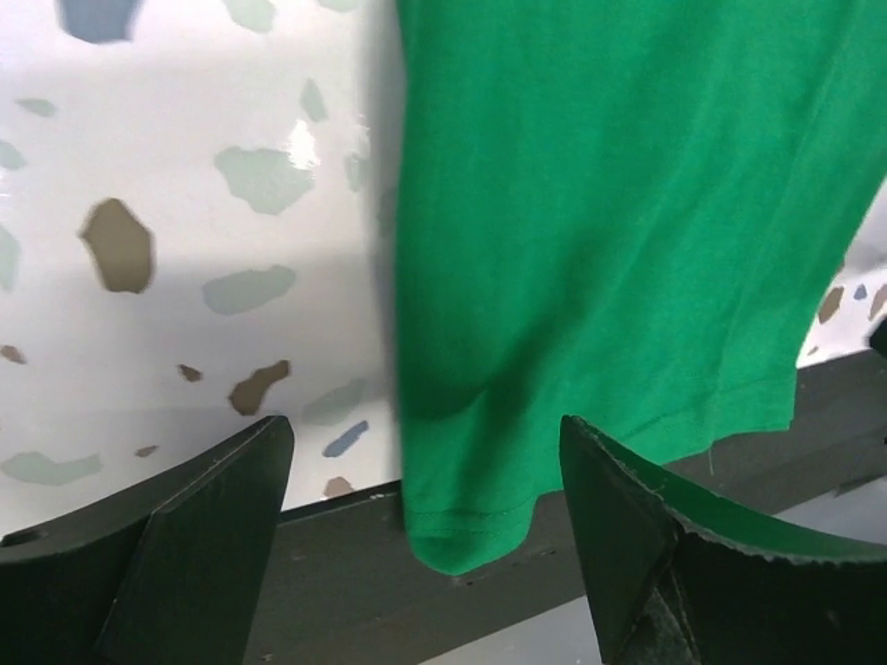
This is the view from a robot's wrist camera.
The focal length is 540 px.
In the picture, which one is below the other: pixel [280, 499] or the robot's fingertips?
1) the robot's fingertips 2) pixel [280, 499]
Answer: 2
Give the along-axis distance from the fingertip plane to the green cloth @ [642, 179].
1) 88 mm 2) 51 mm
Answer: 2
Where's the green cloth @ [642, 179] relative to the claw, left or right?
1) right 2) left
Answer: 1
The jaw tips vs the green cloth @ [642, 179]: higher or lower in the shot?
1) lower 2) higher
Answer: 1
